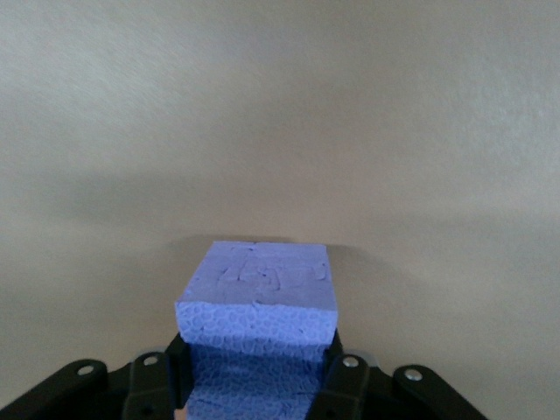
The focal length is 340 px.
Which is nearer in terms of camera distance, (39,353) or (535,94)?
(535,94)

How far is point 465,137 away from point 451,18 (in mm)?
61

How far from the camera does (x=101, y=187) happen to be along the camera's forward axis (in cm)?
20.0

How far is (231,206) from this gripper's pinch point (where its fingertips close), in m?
0.077

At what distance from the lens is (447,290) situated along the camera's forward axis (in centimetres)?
20.2

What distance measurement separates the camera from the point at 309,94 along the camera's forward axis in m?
0.184

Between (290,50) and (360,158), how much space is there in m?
0.069

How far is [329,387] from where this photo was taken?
0.324 feet

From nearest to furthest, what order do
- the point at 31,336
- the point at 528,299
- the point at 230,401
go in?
1. the point at 230,401
2. the point at 528,299
3. the point at 31,336

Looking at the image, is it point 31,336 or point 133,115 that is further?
point 31,336

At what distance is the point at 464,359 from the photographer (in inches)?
8.25

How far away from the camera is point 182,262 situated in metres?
0.207

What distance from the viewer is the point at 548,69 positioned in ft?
0.575

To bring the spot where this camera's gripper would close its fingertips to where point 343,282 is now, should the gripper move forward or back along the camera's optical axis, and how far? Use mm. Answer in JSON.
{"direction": "forward", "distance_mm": 40}

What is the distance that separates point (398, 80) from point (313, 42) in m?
0.050

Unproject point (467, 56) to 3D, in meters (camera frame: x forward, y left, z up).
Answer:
(0.176, -0.097, 0.082)

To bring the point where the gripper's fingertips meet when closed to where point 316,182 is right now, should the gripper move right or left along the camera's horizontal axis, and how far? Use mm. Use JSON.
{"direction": "right", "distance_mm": 29}

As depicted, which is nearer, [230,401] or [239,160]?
[230,401]

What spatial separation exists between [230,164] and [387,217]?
0.311ft

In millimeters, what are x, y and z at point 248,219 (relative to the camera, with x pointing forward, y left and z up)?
(199, 20, -3)

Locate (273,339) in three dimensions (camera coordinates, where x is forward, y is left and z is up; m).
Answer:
(0.122, 0.003, -0.045)

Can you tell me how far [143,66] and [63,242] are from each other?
0.118m

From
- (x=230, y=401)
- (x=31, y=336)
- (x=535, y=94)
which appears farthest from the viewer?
(x=31, y=336)

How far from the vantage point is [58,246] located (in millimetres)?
209

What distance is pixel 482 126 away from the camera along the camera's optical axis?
0.599ft

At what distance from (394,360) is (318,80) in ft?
0.575

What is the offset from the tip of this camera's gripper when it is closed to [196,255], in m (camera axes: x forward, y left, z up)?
(0.041, 0.042, 0.037)
